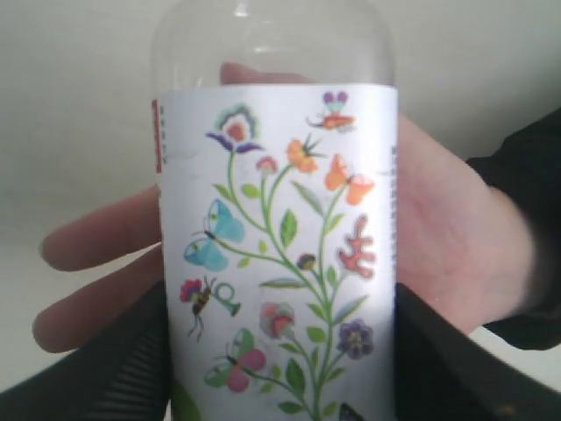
Input: An arrow in the image starts at the dark sleeve at (527,218) and ends at the white leaf-and-flower label at (281,253). Ignoring vertical movement, which way does it point, left or right?
1. left
2. right
Output: 1
Input: Taking horizontal pixel position as a number rising toward the right, does the white leaf-and-flower label at (281,253) score higher than the dark sleeve at (527,218)?
1. yes
2. no
Output: 2
